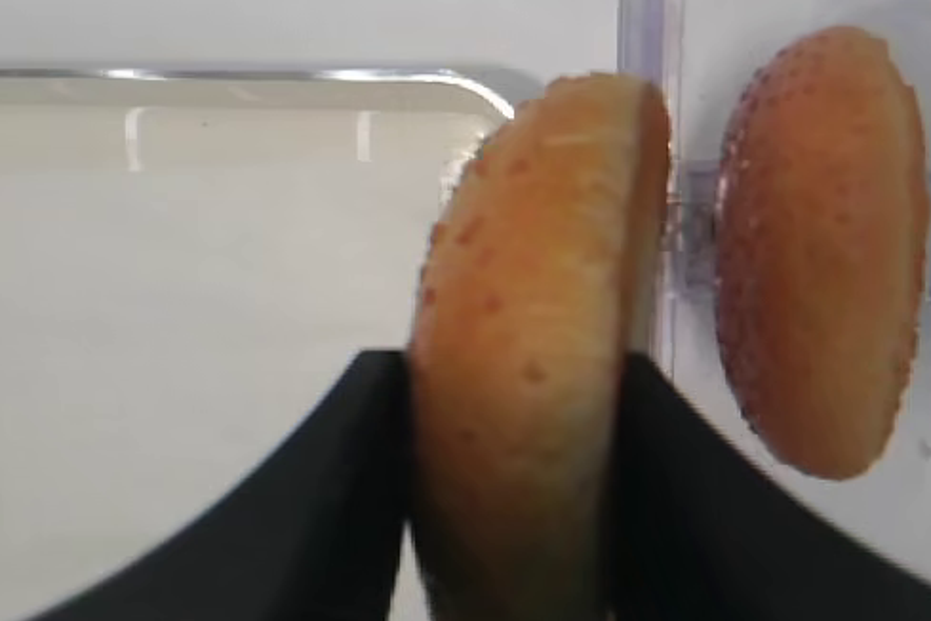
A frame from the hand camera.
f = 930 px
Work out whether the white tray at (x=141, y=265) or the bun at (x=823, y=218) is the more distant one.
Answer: white tray
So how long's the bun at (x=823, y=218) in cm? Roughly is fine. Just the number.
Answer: 9
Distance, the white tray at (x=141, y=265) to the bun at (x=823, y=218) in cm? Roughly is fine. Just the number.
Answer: 22
